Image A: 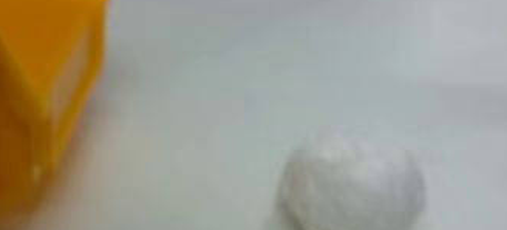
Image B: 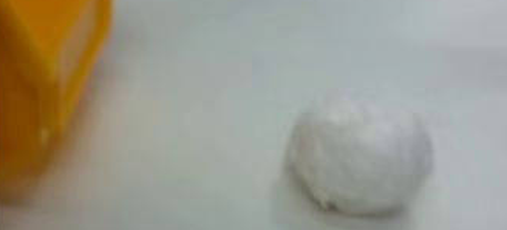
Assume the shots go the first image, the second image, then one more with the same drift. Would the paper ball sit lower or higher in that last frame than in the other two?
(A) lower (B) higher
B
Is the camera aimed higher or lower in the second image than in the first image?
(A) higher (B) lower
B
